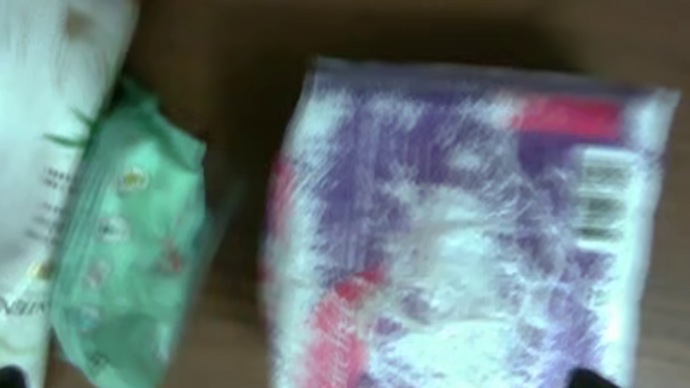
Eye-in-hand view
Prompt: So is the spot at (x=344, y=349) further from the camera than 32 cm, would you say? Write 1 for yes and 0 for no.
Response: 0

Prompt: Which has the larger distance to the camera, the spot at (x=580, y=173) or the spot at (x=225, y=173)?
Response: the spot at (x=225, y=173)

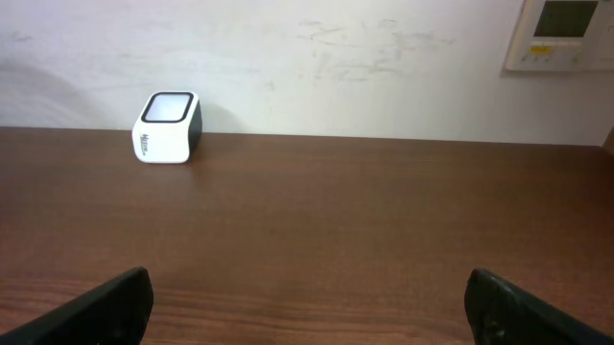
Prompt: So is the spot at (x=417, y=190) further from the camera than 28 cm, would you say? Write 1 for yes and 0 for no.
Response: 1

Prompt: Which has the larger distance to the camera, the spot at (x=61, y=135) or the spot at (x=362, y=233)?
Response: the spot at (x=61, y=135)

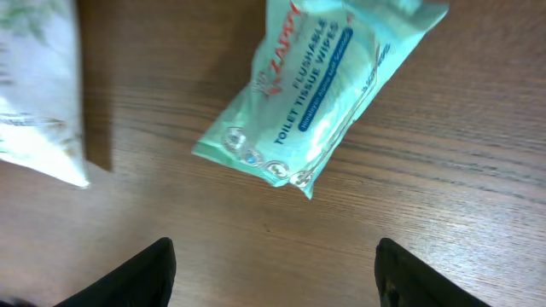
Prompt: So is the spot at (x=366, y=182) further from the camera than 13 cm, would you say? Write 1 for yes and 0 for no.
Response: 1

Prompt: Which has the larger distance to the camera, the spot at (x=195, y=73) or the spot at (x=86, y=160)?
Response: the spot at (x=86, y=160)

